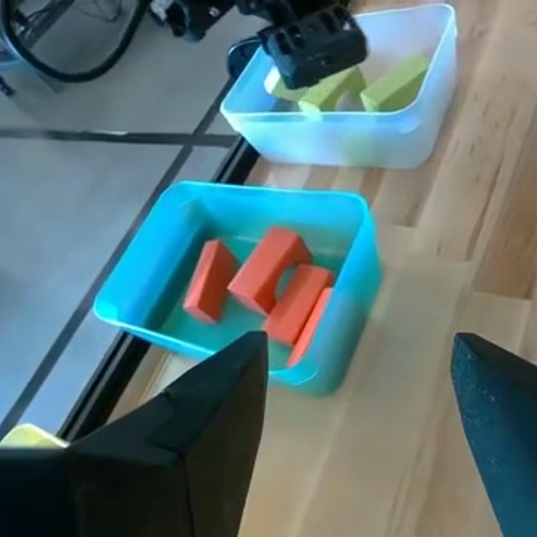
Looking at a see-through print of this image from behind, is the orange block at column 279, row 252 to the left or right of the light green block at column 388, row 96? right
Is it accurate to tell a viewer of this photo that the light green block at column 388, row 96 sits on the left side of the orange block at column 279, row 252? no
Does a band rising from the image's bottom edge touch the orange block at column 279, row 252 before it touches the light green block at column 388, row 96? yes
